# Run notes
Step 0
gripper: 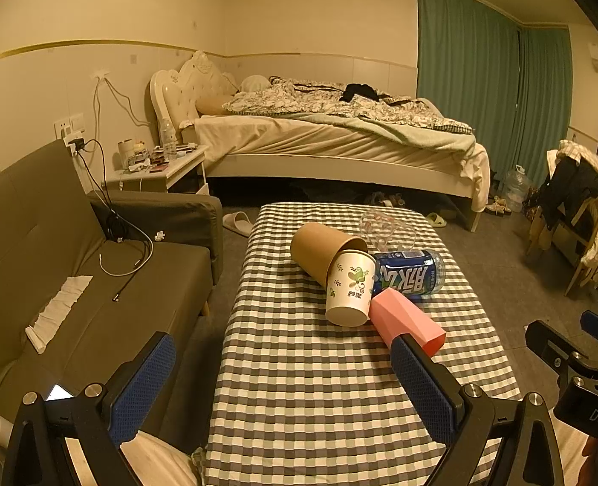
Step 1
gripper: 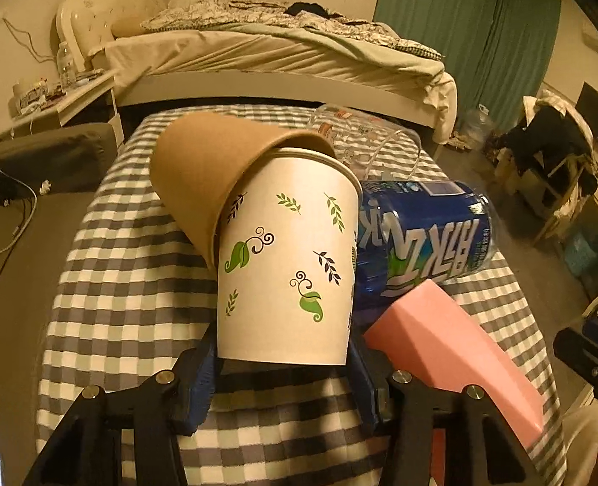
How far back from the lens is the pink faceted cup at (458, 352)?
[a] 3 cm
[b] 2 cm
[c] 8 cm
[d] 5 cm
[c] 8 cm
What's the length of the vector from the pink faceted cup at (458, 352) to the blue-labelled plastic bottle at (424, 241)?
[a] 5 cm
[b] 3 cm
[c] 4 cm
[a] 5 cm
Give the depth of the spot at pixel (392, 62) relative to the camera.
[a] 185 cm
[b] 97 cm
[b] 97 cm
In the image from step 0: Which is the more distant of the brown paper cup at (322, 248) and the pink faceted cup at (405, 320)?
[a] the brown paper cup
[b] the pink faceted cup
[a] the brown paper cup
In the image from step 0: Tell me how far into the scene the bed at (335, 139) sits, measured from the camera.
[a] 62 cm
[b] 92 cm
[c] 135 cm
[c] 135 cm
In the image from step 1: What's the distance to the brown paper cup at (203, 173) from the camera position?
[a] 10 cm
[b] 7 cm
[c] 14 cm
[a] 10 cm
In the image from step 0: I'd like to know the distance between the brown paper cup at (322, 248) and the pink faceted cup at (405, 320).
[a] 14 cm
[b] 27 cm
[a] 14 cm
